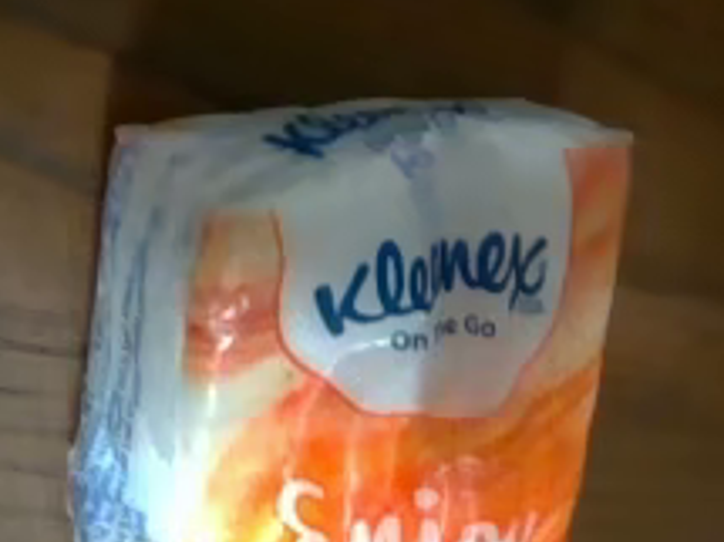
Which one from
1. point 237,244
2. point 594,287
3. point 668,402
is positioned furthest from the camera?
point 668,402

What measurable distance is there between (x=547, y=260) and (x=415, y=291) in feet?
0.053

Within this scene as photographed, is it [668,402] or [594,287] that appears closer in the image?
[594,287]

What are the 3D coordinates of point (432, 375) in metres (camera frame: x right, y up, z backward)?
(0.006, -0.010, -0.113)

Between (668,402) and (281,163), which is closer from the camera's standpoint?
(281,163)

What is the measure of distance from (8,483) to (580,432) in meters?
0.067

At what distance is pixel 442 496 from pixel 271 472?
2.1 cm

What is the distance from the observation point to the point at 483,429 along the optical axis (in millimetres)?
119

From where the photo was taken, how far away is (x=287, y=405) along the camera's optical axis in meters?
0.106

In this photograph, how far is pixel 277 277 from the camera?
0.101 metres

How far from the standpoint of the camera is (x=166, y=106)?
0.399ft

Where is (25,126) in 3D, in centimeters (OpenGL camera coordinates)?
(-3.6, 1.6, -11.4)

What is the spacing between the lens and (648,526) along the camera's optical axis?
19.3 centimetres

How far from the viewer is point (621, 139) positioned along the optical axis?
0.122 metres

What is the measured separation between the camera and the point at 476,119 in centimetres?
11.3

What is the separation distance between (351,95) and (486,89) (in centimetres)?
1.9

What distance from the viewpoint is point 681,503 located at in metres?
0.195

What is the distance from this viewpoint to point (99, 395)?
0.402 feet

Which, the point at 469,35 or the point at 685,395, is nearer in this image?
the point at 469,35

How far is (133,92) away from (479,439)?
0.052 metres

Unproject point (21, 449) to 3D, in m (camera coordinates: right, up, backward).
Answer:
(-0.042, -0.022, -0.130)

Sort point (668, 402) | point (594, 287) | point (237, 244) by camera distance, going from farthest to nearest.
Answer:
point (668, 402) → point (594, 287) → point (237, 244)
